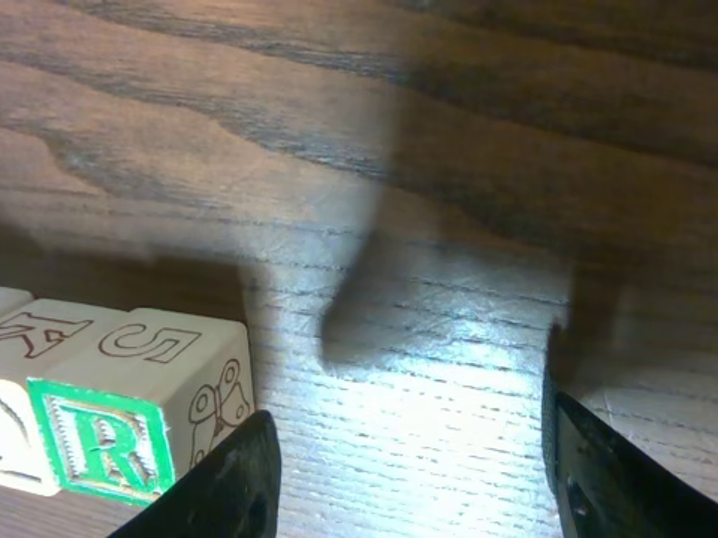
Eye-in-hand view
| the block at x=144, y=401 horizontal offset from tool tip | left: 45 mm |
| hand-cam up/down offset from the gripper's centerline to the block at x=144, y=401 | up: 14 mm |
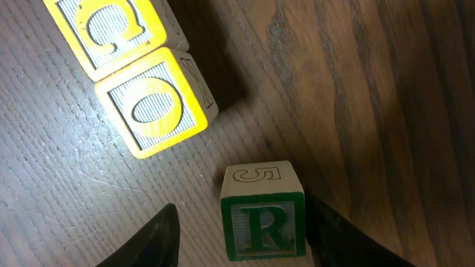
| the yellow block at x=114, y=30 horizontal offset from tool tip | left: 37 mm |
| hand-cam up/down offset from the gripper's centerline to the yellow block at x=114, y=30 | up: 69 mm |
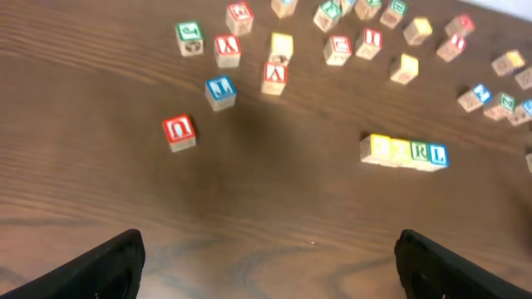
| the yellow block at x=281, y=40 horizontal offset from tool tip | right: 19 mm |
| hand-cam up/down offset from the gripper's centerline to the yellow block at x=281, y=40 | up: 43 mm |
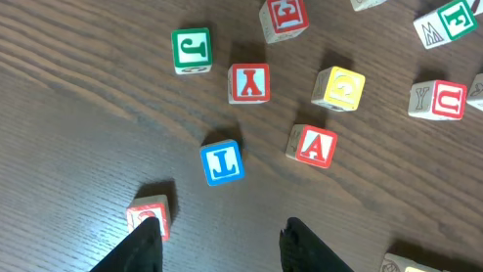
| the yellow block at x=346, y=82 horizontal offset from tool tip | right: 105 mm |
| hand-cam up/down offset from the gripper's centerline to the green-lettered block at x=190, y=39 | up: 21 mm |
